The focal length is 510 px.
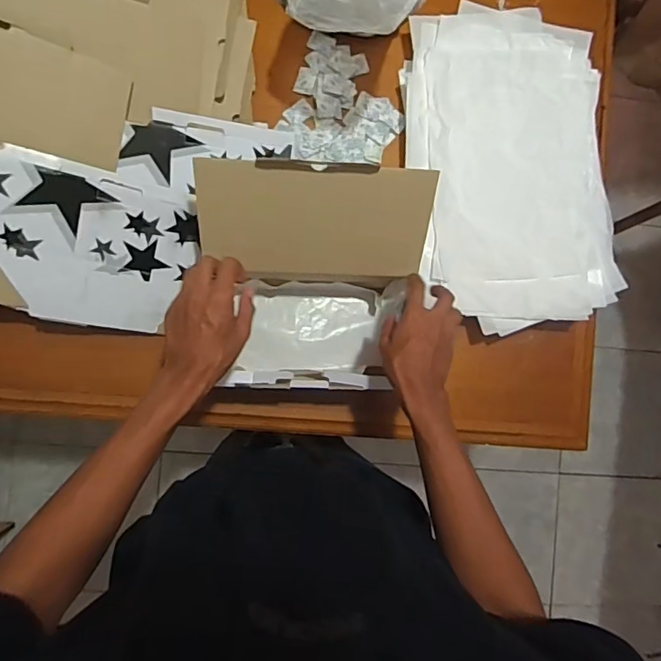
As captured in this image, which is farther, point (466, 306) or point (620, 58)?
point (620, 58)

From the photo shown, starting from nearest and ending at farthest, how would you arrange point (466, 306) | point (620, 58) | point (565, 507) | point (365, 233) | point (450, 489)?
point (450, 489), point (365, 233), point (466, 306), point (620, 58), point (565, 507)

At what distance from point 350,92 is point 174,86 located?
25.4cm

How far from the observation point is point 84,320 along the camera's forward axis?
665 mm

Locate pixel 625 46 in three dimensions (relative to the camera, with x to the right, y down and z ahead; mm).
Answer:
(511, -491, 883)

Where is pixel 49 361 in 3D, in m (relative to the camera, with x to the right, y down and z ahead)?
(-0.401, 0.044, 0.727)

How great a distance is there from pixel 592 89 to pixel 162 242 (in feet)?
2.196

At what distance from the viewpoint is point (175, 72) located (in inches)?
25.93

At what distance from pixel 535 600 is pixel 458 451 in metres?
0.143

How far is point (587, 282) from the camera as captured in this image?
2.451ft

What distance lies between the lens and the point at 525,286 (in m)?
0.744

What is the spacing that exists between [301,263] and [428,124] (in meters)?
0.282

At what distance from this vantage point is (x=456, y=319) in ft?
1.995

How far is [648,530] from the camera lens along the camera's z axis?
1.571 metres

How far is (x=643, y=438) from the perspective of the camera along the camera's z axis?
161.1cm

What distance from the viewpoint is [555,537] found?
150.3 centimetres

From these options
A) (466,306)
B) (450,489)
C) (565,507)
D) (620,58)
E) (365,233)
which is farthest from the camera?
(565,507)

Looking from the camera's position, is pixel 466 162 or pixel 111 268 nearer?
pixel 111 268

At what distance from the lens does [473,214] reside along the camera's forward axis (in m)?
0.751

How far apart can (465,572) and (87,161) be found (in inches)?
24.83

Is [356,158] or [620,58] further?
[620,58]

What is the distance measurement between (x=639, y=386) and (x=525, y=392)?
43.57 inches

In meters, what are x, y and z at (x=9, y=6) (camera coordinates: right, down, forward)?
(-0.351, -0.354, 0.557)
